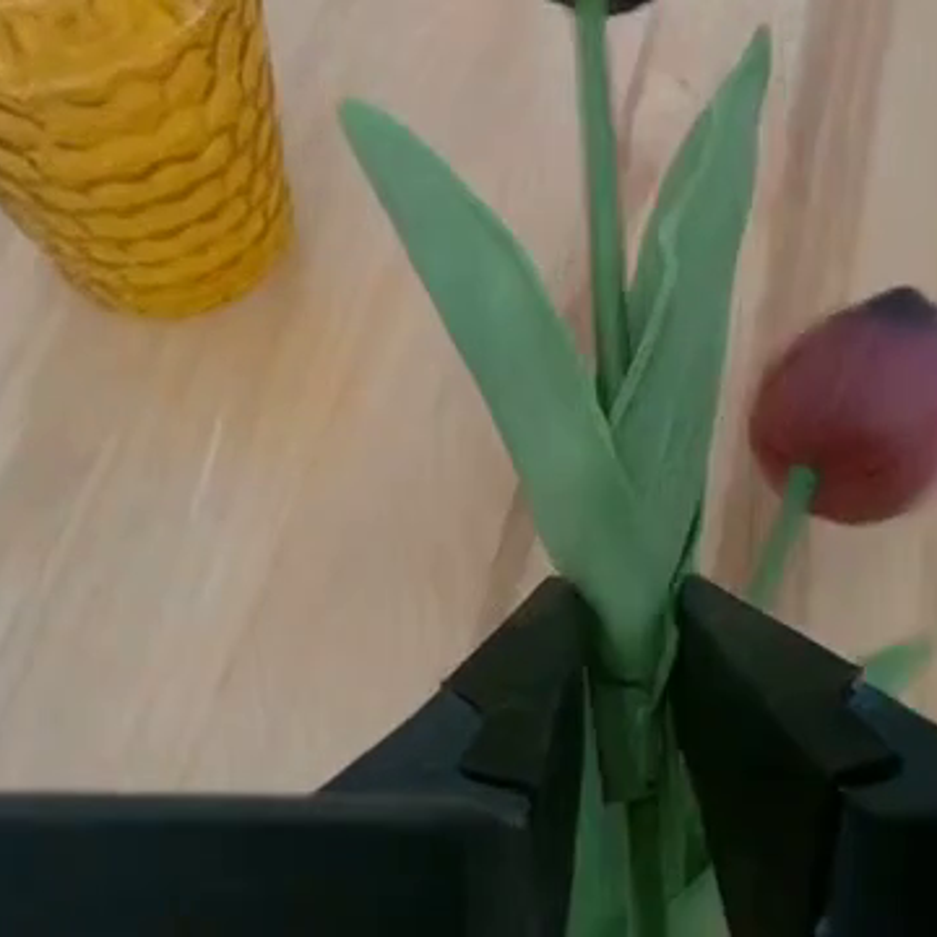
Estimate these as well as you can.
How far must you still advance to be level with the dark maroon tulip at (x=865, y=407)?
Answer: Around 3.9 cm.
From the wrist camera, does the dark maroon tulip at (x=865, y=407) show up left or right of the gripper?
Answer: Right.
